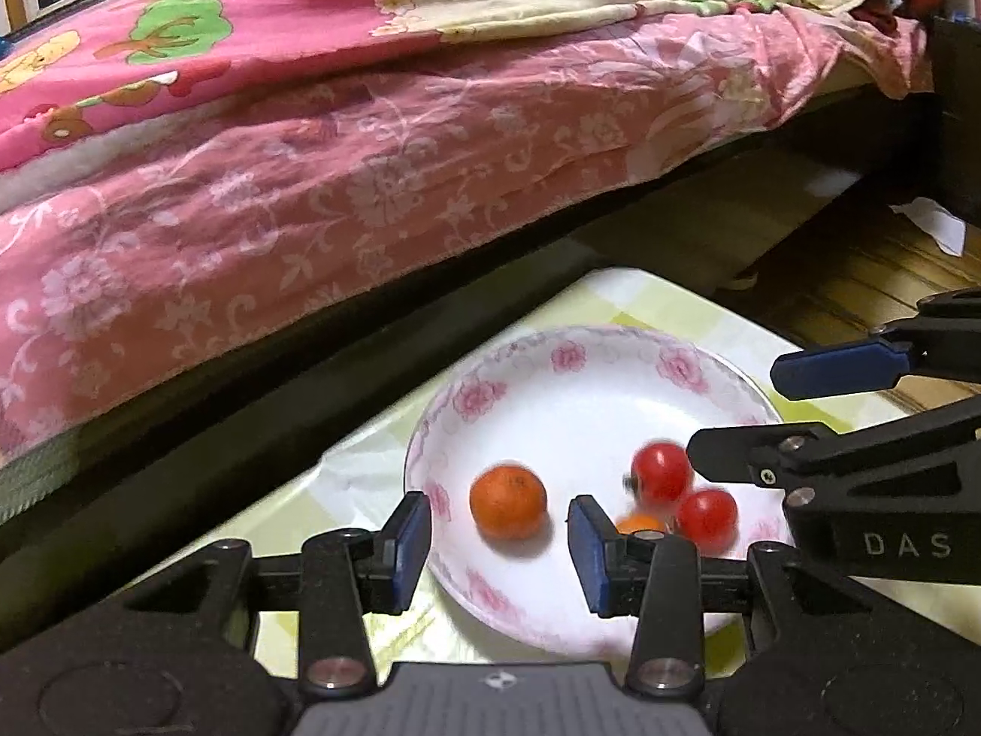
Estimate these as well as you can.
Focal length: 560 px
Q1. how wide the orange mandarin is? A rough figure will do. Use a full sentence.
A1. The width of the orange mandarin is 3 cm.

